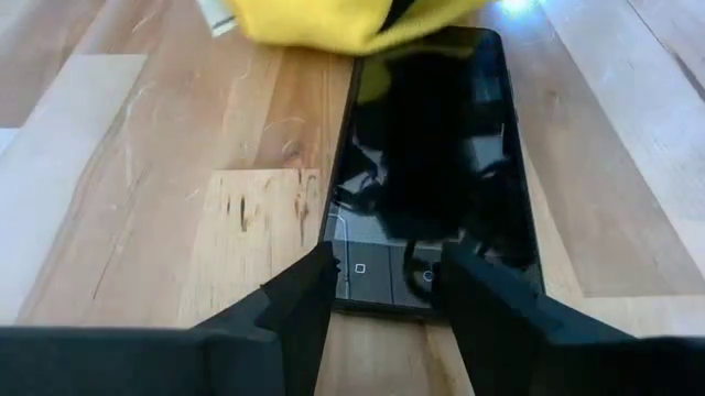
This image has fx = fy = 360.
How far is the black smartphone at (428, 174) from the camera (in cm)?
16.2
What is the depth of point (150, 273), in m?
0.136
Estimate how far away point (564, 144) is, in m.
0.177
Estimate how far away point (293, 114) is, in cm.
18.6
